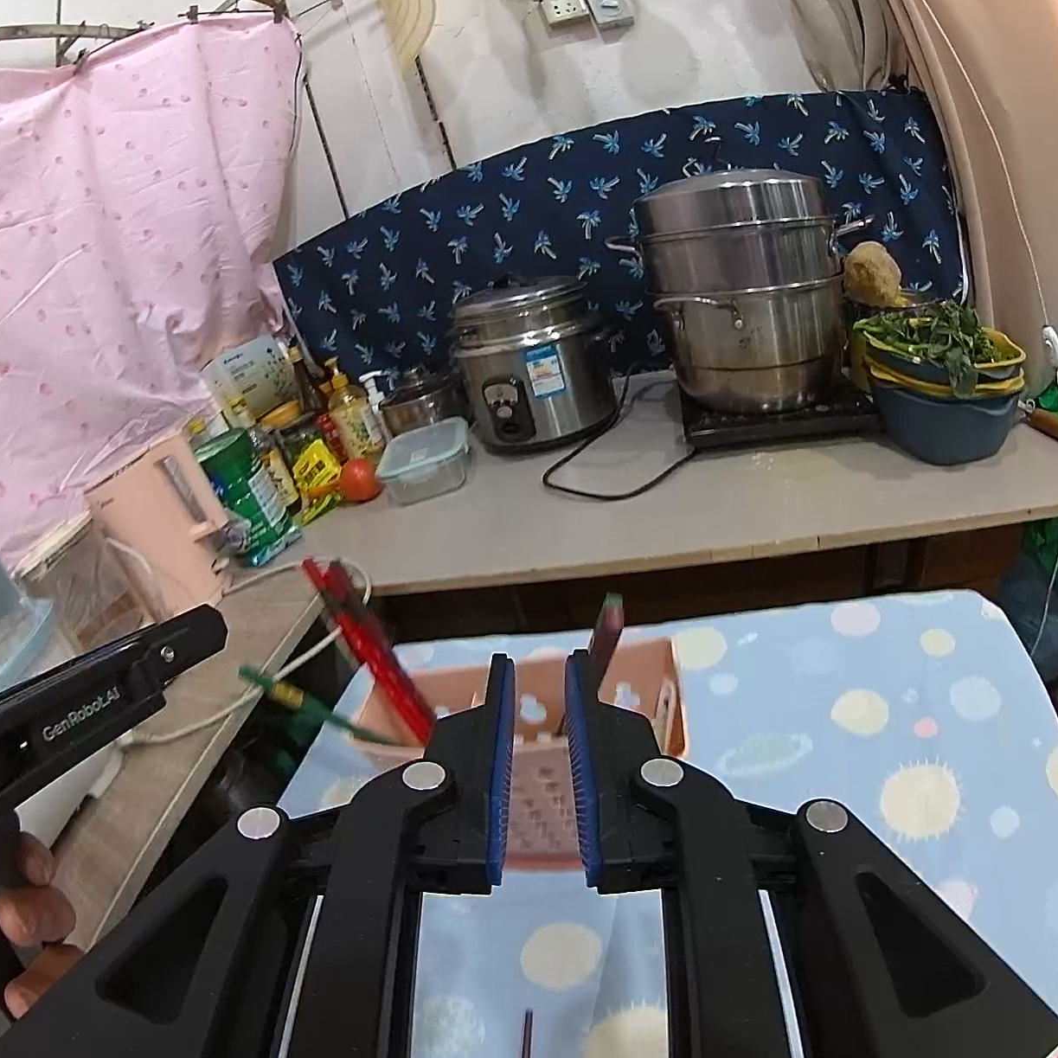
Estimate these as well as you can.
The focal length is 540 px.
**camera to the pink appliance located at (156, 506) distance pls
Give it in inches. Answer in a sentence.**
The camera's distance to the pink appliance located at (156, 506) comes out to 22.9 inches.

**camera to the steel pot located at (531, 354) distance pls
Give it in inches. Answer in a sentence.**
The camera's distance to the steel pot located at (531, 354) comes out to 29.9 inches.

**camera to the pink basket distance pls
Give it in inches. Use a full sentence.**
The camera's distance to the pink basket comes out to 11.9 inches.

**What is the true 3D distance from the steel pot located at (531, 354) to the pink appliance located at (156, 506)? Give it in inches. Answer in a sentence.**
The steel pot located at (531, 354) and the pink appliance located at (156, 506) sit about 22.7 inches from each other.

